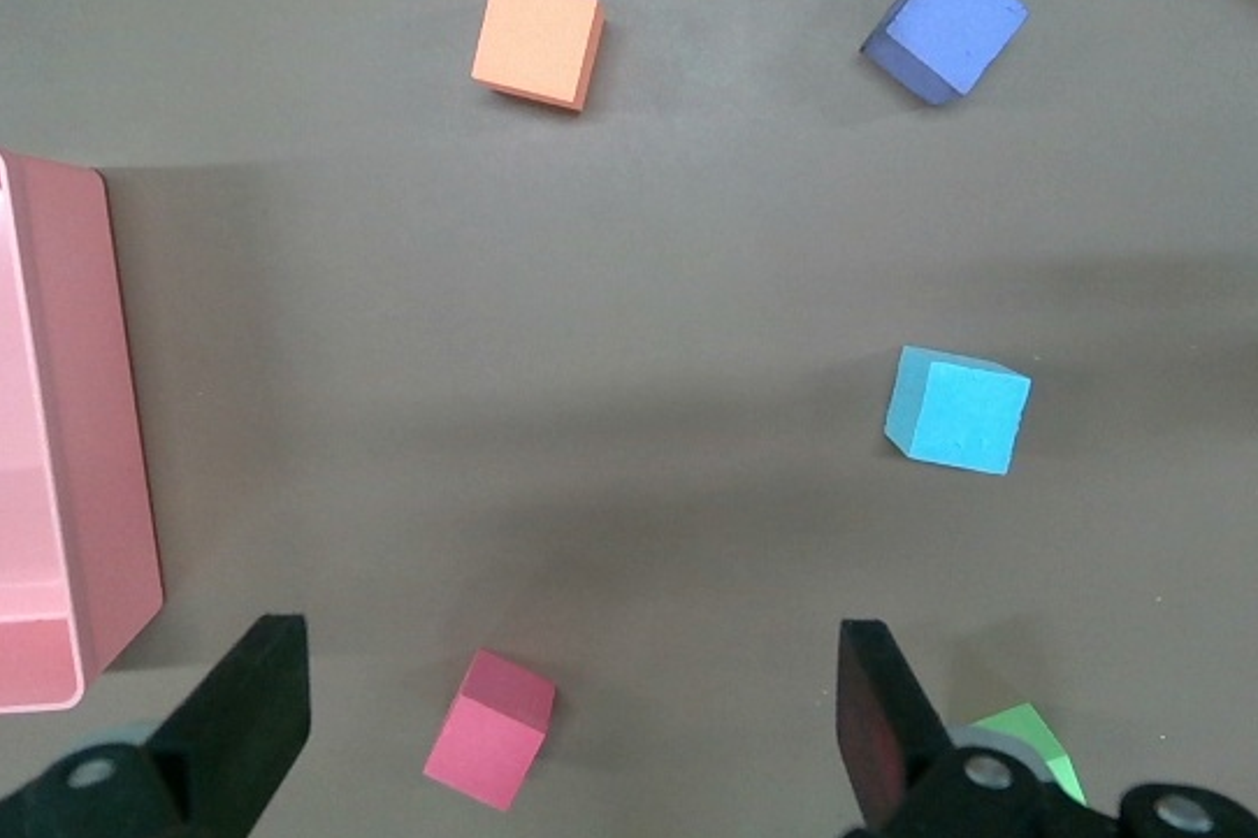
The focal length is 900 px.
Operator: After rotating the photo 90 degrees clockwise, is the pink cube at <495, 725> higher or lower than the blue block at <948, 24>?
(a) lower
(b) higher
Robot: b
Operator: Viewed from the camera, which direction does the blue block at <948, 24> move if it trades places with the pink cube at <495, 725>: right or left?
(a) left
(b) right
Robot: a
